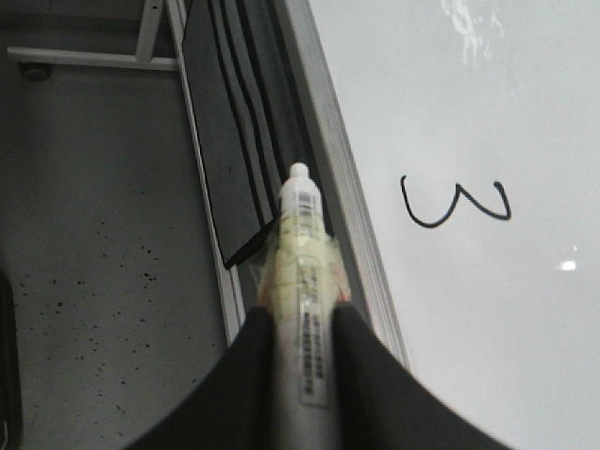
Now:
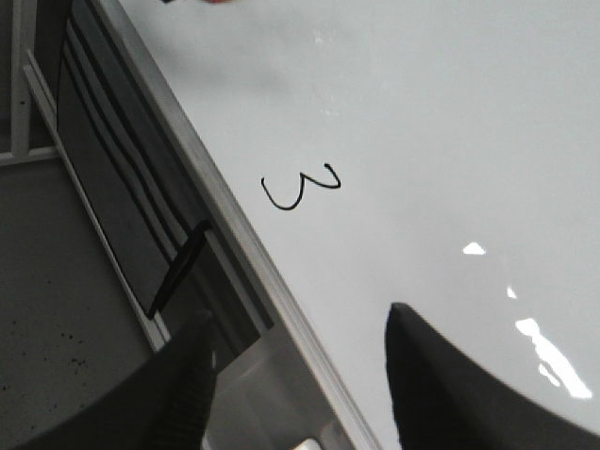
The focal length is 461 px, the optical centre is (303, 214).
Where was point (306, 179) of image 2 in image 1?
[462, 194]
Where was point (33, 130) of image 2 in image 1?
[159, 38]
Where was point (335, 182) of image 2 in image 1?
[503, 210]
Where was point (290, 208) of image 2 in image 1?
[430, 225]
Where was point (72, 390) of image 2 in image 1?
[138, 302]
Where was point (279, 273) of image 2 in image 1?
[393, 300]
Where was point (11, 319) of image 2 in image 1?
[100, 219]
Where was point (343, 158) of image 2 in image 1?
[523, 181]
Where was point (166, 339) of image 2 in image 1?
[236, 294]
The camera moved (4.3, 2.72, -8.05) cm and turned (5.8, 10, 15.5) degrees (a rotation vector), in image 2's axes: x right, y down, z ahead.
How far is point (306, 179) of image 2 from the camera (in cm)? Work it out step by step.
In image 1: (462, 194)
Lens distortion: small
Without the rotation = (462, 194) rotated by (-5.8, -10, -15.5) degrees = (372, 211)
Parallax in x = 372 - 306 = 66 px
Pixels from centre = 372 - 303 = 69 px
Depth = (focal length · move right - pixels from centre · move ahead) / parallax = (461 · 4.3 - 69 · (-8.05)) / 66 = (1982.3 - (-555.45)) / 66 = 2537.75 / 66 = 38.5 cm
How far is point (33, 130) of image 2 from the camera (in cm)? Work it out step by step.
In image 1: (159, 38)
Lens distortion: small
Without the rotation = (159, 38) rotated by (-5.8, -10, -15.5) degrees = (32, 135)
Parallax in y = 135 - 130 = 5 px, too small to triangulate
Depth by eye ≈ 111.1 cm
